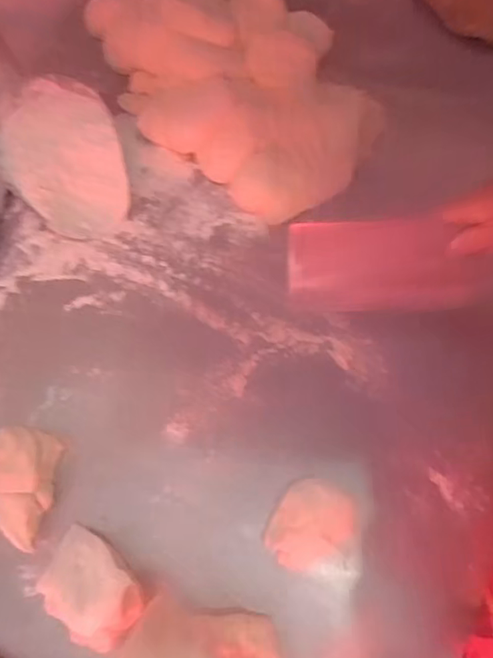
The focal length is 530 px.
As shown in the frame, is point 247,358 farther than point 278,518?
Yes

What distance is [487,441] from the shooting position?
1.688 feet

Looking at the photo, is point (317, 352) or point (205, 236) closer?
point (317, 352)

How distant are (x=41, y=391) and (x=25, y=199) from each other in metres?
0.227

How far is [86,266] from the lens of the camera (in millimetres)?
630

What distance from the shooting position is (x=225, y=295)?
0.602 m

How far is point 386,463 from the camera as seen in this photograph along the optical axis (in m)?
0.513

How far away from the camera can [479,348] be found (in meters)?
0.547

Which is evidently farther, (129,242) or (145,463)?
(129,242)

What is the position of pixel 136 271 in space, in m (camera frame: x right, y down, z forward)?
(-0.125, -0.066, 0.620)

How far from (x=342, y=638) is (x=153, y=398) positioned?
0.950ft

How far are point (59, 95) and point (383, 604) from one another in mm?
661

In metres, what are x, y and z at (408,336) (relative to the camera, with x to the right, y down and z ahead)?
(0.172, 0.008, 0.554)

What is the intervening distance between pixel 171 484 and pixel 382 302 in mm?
273

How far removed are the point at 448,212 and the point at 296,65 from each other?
1.052 ft

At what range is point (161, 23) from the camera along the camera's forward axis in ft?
2.149

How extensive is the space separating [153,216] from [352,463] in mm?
370

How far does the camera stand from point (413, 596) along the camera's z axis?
47.3cm

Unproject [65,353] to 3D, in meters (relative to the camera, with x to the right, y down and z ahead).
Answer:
(-0.196, 0.027, 0.592)

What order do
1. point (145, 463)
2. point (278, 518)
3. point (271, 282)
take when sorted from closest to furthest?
point (278, 518), point (145, 463), point (271, 282)

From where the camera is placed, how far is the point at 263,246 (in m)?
0.609

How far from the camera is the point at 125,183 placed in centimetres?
64.5

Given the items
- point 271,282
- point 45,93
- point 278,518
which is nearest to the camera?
point 278,518
